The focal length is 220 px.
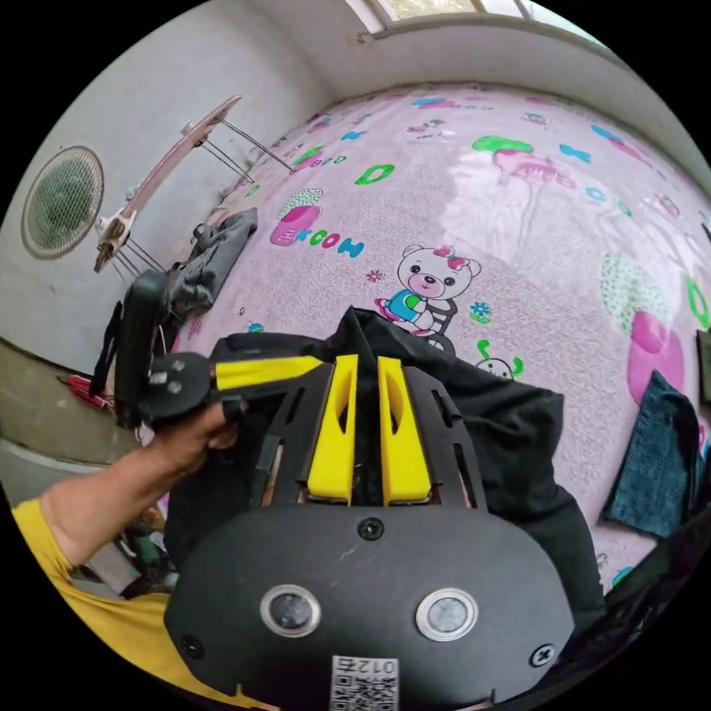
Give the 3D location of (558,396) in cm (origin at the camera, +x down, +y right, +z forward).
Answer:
(3.6, 18.5, 14.7)

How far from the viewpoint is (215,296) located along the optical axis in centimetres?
53.9

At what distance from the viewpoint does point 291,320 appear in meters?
0.37

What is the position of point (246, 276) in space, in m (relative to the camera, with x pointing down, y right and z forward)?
(-0.198, -0.274, 0.496)

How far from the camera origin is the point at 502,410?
0.563ft

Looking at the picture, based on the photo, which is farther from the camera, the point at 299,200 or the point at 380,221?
the point at 299,200

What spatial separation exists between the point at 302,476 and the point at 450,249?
326 millimetres

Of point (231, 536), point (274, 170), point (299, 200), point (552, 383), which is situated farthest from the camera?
point (274, 170)

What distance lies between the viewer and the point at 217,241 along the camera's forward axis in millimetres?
544

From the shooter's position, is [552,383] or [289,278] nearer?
[552,383]

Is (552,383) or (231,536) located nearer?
(231,536)

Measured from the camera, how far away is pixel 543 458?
0.421 ft

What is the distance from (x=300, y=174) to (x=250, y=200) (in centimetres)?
28.6

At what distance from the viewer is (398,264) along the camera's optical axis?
0.31m

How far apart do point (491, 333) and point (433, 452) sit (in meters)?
0.21

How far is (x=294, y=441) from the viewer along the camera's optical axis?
71 mm

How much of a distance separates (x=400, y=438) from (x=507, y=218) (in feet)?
1.21

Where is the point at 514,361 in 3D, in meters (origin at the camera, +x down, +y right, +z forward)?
(0.006, 0.175, 0.204)

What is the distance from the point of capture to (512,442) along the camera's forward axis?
0.15 meters

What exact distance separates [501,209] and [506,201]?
2.6cm

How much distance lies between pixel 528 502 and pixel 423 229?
0.37m

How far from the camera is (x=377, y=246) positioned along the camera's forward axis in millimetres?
337

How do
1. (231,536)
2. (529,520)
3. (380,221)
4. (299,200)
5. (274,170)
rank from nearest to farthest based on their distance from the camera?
(231,536)
(529,520)
(380,221)
(299,200)
(274,170)
